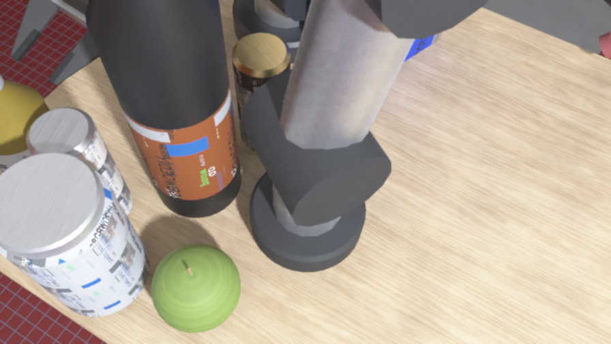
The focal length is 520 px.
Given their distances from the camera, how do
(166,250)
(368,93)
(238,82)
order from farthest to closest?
1. (166,250)
2. (238,82)
3. (368,93)

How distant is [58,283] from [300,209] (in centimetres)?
18.9

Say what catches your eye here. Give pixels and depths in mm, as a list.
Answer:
- jar (71, 234): 349 mm

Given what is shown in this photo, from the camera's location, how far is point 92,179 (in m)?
0.371

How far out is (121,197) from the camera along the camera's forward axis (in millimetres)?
495

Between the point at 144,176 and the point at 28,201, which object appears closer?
the point at 28,201

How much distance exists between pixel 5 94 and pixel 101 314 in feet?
0.671

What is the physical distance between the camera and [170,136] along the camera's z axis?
40.1cm

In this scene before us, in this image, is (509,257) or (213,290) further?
(509,257)

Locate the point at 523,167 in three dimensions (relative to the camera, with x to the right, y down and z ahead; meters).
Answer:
(0.240, -0.005, 0.574)

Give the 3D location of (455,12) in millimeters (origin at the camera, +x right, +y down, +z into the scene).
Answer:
(77, -82, 267)

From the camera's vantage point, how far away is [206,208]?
1.681ft

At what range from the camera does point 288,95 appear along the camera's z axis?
0.355 meters

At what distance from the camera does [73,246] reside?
1.172 ft

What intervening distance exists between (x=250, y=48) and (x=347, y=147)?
0.523 feet

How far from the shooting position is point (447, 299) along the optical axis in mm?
495

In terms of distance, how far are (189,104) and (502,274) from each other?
13.51 inches

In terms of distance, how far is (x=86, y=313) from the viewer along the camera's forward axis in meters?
0.458
